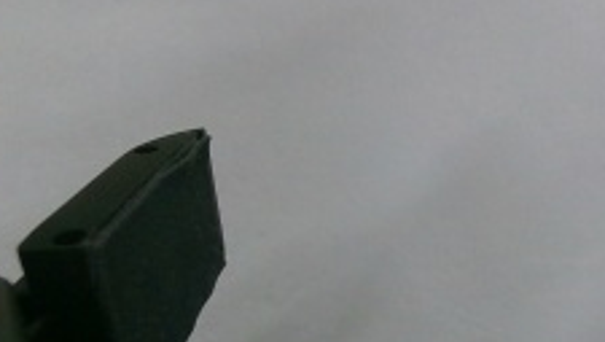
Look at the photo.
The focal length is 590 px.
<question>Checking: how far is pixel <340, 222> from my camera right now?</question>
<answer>15.7 cm</answer>
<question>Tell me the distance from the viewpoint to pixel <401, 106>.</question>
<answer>17.5 cm</answer>
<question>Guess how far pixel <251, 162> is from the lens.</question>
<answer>16.6 cm</answer>
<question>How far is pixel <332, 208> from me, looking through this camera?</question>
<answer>15.9 cm</answer>
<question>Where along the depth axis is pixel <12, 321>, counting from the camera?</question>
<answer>7.1 cm</answer>
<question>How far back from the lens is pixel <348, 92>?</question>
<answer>17.7 cm</answer>
